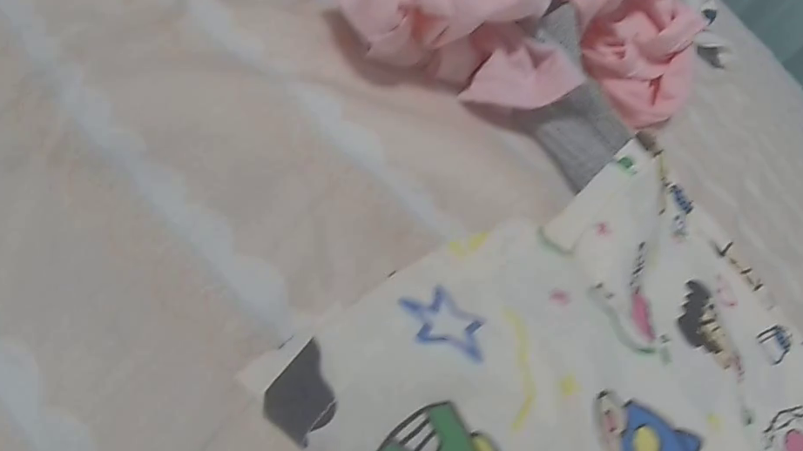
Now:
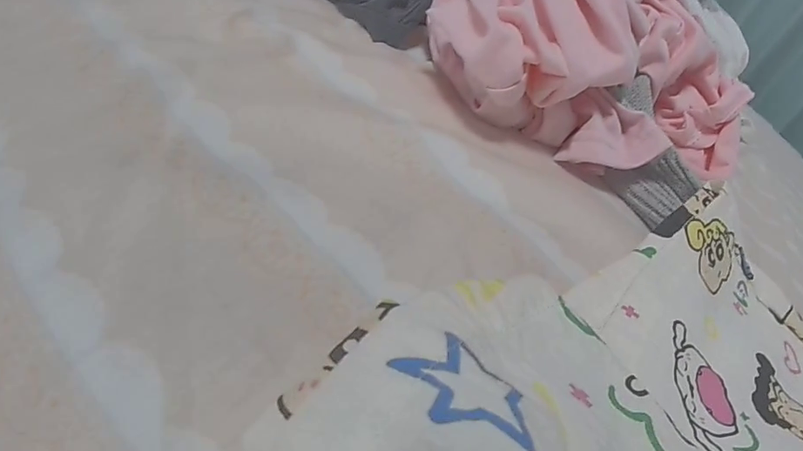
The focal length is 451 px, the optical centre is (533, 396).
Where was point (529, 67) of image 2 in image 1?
[409, 10]
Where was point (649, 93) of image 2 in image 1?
[574, 23]
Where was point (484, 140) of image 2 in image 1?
[373, 87]
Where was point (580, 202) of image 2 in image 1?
[470, 148]
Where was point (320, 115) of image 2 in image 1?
[199, 82]
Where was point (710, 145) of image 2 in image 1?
[656, 77]
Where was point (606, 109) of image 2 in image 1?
[513, 44]
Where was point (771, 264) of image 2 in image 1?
[715, 204]
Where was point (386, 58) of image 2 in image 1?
[282, 5]
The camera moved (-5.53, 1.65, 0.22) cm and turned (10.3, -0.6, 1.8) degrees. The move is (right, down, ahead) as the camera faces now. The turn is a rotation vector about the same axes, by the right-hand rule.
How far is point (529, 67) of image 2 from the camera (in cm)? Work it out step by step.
Same point in image 1: (409, 10)
Lens distortion: too large to triangulate
Estimated depth ≈ 18.5 cm
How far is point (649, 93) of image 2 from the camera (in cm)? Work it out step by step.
Same point in image 1: (574, 23)
Lens distortion: too large to triangulate
Estimated depth ≈ 25.4 cm
